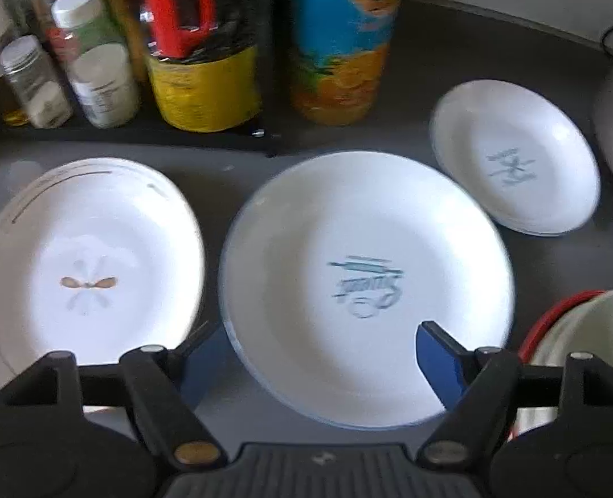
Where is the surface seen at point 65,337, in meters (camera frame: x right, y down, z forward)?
(-0.180, 0.068, 0.277)

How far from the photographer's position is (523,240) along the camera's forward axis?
335 millimetres

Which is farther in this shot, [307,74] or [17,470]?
[307,74]

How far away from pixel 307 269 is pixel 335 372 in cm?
7.8

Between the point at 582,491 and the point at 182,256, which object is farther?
the point at 182,256

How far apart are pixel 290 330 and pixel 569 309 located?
0.608 ft

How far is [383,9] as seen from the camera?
256 millimetres

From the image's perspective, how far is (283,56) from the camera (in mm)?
333

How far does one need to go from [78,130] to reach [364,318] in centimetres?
29.9

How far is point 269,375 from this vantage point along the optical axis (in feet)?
0.82

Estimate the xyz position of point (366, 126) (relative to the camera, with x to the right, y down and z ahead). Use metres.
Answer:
(0.055, -0.113, 0.376)

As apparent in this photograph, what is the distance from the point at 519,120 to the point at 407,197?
0.559 ft

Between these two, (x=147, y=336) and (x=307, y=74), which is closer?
(x=147, y=336)

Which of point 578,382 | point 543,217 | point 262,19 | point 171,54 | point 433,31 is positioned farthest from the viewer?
point 433,31

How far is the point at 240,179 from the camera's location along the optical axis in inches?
13.64

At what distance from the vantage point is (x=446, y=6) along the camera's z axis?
1.317ft

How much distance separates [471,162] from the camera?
1.166 ft

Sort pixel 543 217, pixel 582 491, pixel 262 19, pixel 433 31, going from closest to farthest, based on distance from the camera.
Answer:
pixel 582 491 < pixel 262 19 < pixel 543 217 < pixel 433 31

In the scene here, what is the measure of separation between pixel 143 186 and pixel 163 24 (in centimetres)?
12.6

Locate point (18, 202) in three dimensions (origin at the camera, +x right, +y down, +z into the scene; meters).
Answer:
(-0.241, -0.035, 0.293)

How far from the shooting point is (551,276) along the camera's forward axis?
0.32 metres

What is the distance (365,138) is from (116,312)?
255mm

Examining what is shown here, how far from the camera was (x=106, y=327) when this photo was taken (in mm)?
283
